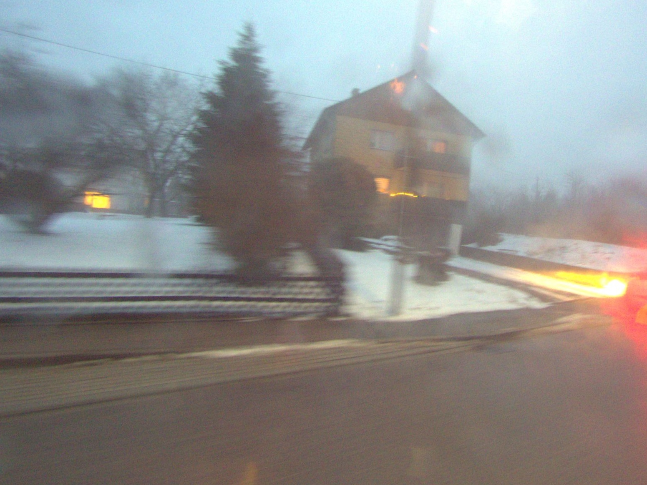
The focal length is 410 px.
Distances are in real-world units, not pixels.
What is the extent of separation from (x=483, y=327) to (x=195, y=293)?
485cm

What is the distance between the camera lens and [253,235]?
8636 millimetres

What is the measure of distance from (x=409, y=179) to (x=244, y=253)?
371 centimetres

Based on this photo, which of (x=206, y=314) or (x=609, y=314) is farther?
(x=609, y=314)

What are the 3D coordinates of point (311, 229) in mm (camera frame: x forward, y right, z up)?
(7939, -219, 251)

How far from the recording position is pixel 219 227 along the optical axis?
8.13 metres

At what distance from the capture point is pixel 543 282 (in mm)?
13306

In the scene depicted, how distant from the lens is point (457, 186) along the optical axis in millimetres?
27580

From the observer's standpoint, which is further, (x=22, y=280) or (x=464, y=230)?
(x=464, y=230)

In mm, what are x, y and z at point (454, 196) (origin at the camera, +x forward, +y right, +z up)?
(27547, 8895, 3033)

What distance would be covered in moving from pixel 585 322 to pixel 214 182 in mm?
7526

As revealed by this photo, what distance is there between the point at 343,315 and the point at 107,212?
16467 mm

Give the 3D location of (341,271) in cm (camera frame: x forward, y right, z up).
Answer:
(753, 34, -50)

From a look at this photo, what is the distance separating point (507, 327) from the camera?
23.1 ft

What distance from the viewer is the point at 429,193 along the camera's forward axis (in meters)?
32.2

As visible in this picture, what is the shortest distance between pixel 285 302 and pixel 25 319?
3817mm

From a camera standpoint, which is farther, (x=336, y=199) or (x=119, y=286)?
(x=336, y=199)

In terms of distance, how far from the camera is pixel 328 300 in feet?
24.2

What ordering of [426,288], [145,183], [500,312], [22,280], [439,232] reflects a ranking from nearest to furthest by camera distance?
[22,280], [500,312], [426,288], [145,183], [439,232]

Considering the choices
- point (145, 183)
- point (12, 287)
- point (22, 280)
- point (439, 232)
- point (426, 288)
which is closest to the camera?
point (22, 280)

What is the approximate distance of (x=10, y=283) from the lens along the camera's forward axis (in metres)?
5.98

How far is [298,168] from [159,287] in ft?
11.3

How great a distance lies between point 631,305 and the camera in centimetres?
924
